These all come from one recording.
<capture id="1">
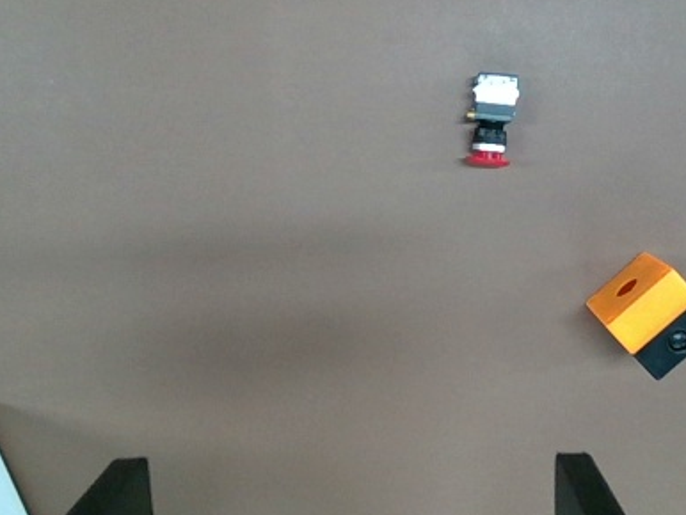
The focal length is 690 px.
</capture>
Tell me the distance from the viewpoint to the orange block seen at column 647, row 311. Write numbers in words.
fifty-five centimetres
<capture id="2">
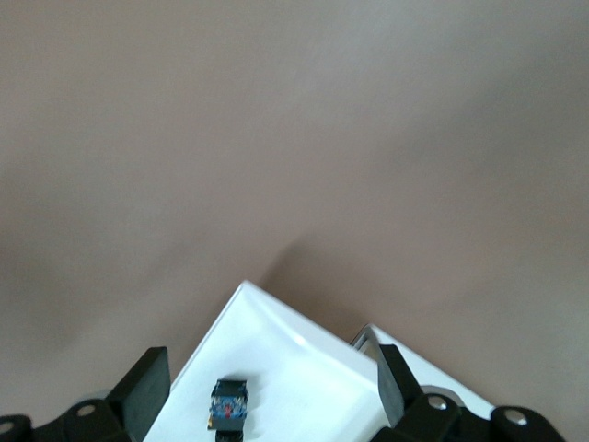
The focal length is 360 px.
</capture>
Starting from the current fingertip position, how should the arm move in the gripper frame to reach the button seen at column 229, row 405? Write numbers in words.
left by six centimetres, down by fifteen centimetres and forward by eighteen centimetres
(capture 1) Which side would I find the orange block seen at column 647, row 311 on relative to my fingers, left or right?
right
